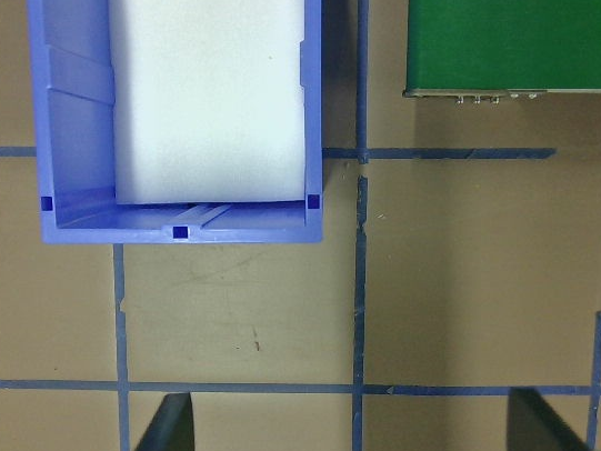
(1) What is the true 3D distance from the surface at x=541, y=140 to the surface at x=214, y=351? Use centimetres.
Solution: around 35.4 cm
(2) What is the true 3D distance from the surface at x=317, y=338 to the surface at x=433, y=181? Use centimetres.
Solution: around 18.0 cm
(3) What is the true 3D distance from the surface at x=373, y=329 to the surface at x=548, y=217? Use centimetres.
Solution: around 18.7 cm
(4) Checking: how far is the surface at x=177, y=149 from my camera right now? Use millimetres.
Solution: around 445 mm
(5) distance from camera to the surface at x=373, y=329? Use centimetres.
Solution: around 47.9 cm
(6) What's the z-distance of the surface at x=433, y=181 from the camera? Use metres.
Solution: around 0.458 m
